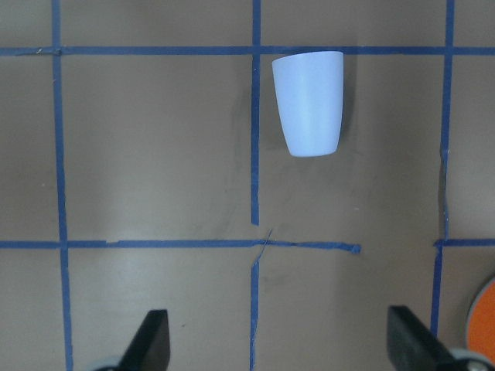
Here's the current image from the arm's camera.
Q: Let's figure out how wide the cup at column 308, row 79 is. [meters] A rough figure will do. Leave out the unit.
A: 0.07
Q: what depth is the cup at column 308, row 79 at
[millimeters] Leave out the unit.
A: 376
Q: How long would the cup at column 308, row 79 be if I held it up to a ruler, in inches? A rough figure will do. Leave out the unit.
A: 4
